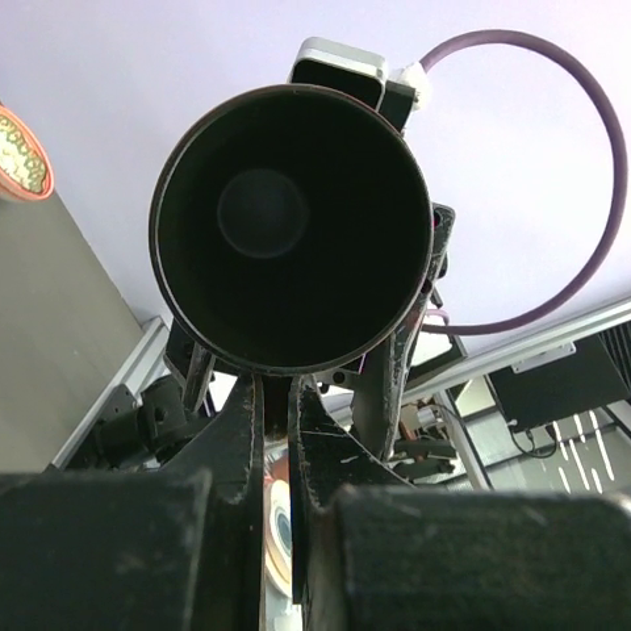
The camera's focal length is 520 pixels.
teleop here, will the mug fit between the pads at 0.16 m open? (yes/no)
yes

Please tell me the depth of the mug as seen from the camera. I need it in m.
0.171 m

